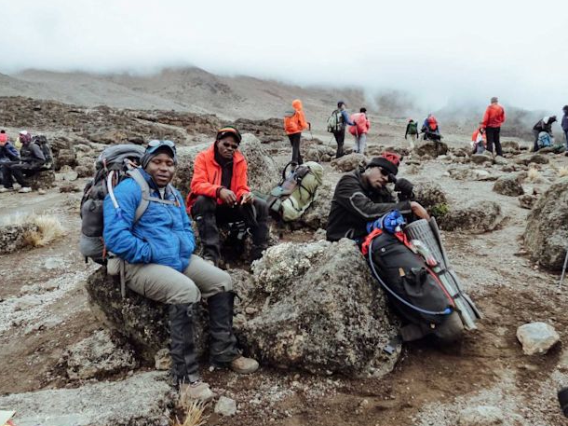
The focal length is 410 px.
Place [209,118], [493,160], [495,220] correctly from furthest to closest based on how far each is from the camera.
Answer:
1. [209,118]
2. [493,160]
3. [495,220]

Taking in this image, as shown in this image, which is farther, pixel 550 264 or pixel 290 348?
pixel 550 264

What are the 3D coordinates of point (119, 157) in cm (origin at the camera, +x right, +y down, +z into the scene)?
(-171, -58, 414)

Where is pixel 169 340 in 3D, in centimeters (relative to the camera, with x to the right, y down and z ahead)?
(-114, 127, 399)

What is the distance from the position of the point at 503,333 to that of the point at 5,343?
565cm

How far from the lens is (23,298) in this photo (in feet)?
19.0

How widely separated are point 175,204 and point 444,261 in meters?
2.93

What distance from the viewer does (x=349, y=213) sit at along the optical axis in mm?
5236

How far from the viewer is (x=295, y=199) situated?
792cm

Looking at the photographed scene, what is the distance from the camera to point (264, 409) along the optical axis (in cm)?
343

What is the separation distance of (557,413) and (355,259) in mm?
2005

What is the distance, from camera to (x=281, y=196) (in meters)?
7.93

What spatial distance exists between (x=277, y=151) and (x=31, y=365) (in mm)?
18304

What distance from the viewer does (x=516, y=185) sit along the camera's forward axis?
10061 mm

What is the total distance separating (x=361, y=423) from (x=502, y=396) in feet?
4.10

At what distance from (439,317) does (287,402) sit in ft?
5.45

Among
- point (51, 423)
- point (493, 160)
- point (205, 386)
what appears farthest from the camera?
point (493, 160)

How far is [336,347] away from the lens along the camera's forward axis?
376cm

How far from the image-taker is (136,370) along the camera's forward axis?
3.97m

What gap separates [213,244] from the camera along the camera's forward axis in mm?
5412

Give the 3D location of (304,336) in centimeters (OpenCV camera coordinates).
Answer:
(19, 115, 384)

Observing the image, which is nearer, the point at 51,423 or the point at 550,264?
the point at 51,423

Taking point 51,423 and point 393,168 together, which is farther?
point 393,168
